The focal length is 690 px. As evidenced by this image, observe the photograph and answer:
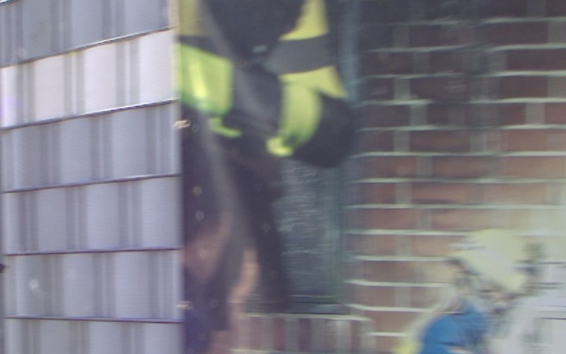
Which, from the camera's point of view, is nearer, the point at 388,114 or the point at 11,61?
the point at 388,114

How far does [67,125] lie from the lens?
6.93ft

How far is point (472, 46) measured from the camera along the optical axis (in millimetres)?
1607

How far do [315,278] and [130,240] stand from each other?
602mm

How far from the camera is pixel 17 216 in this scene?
84.3 inches

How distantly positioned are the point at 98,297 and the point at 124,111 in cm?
54

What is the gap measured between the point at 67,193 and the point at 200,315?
1.93ft

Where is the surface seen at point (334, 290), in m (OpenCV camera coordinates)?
(0.12, 0.25, 1.66)

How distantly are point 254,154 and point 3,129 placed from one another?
0.84 meters

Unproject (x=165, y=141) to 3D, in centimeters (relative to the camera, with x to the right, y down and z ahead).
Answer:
(-34, -10, 198)

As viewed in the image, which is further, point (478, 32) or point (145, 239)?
point (145, 239)

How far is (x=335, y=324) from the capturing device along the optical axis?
1.65 meters

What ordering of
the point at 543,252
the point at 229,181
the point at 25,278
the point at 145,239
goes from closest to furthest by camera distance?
the point at 543,252 < the point at 229,181 < the point at 145,239 < the point at 25,278

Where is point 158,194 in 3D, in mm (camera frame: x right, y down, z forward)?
(-361, 44, 1984)

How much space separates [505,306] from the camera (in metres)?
1.63

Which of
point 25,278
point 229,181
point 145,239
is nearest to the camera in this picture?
point 229,181

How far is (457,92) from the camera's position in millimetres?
1623

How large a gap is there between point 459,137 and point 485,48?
0.20 m

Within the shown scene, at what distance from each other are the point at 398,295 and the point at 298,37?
68cm

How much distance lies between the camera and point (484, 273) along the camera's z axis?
5.29 ft

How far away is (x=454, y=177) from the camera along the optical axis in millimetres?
1638

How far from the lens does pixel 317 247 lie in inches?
66.6

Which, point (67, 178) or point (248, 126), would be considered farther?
point (67, 178)
